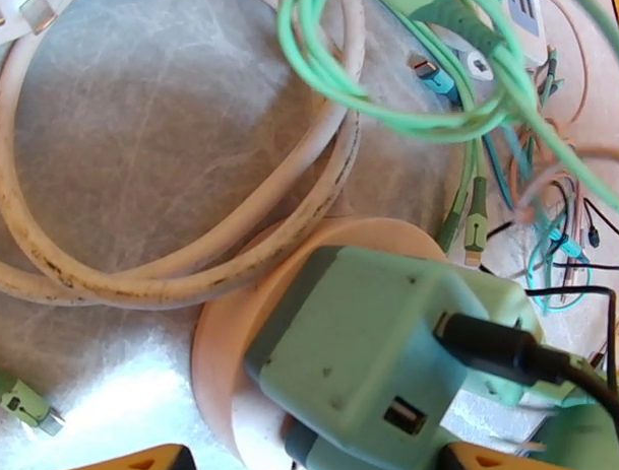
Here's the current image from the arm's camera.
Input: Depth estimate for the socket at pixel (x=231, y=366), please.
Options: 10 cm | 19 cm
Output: 10 cm
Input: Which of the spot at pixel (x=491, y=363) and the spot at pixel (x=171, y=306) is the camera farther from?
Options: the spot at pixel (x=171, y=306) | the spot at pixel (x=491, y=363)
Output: the spot at pixel (x=171, y=306)
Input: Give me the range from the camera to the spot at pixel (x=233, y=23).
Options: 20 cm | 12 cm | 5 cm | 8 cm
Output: 12 cm
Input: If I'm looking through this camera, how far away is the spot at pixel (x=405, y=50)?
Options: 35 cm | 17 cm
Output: 17 cm
